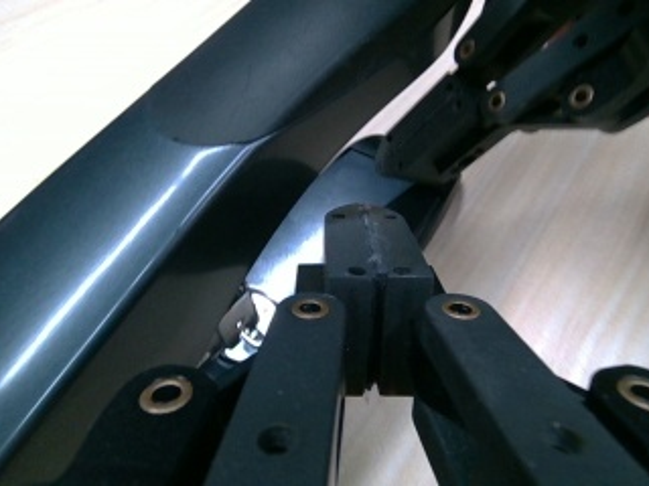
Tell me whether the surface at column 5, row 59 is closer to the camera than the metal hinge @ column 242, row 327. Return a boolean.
false
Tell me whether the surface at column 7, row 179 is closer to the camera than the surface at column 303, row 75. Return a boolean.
false
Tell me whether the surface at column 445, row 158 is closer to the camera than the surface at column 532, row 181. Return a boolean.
true
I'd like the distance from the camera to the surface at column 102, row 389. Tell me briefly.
About 68 millimeters from the camera.
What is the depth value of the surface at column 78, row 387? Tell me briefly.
Its depth is about 69 millimeters.
